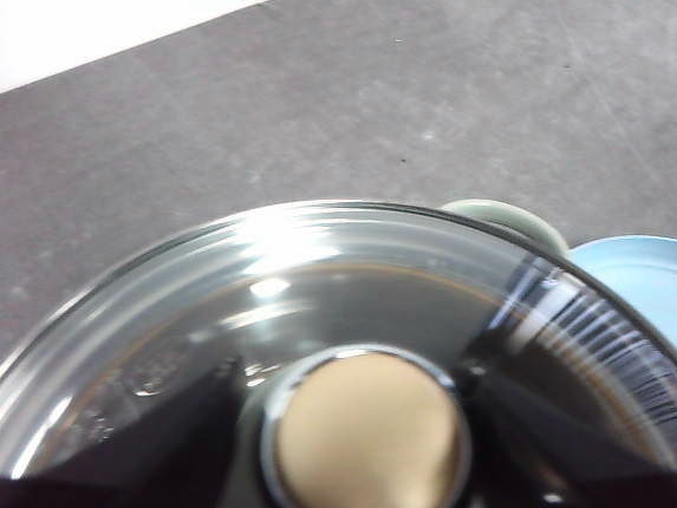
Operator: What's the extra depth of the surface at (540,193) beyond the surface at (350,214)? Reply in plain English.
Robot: From the camera, the surface at (540,193) is more distant than the surface at (350,214) by 210 millimeters.
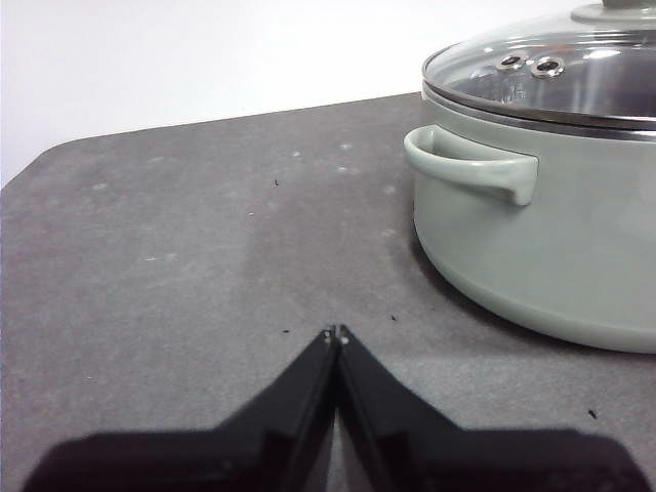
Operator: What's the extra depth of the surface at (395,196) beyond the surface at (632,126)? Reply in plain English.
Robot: From the camera, the surface at (395,196) is more distant than the surface at (632,126) by 268 millimeters.
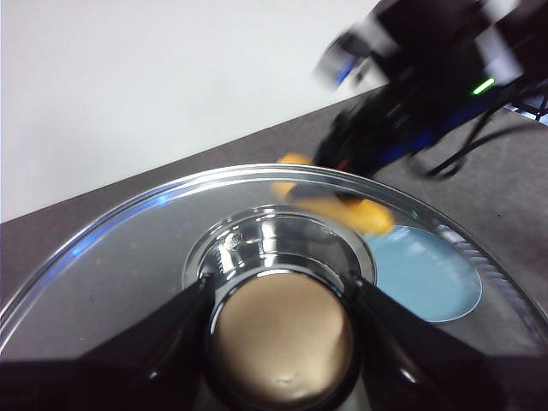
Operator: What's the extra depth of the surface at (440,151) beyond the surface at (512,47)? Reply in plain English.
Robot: From the camera, the surface at (440,151) is more distant than the surface at (512,47) by 623 millimeters.
